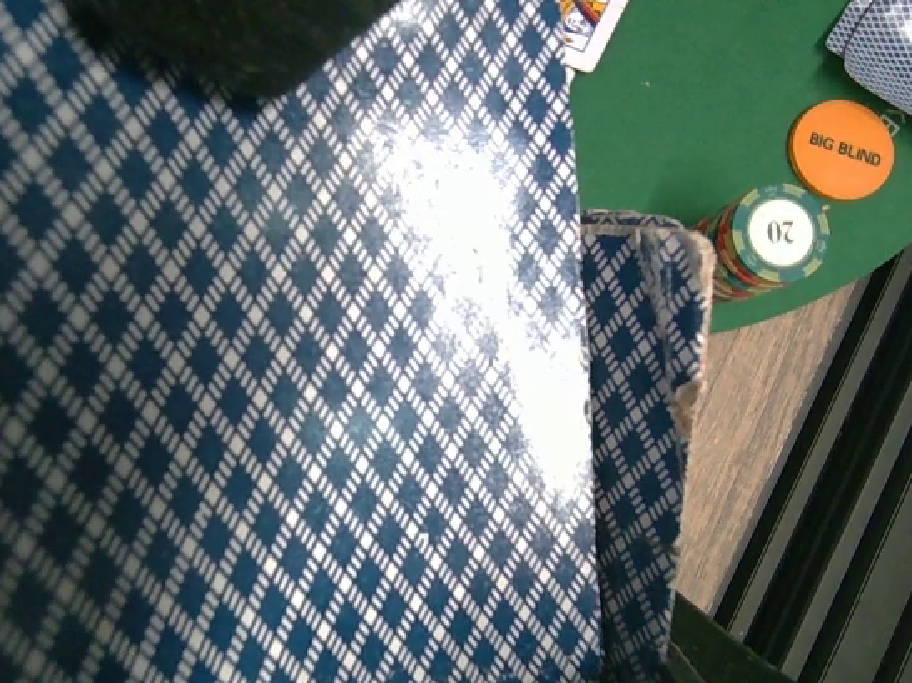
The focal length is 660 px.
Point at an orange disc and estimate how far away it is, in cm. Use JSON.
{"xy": [842, 151], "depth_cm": 30.3}
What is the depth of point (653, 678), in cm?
6.2
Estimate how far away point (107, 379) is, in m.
0.042
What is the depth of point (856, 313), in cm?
30.7
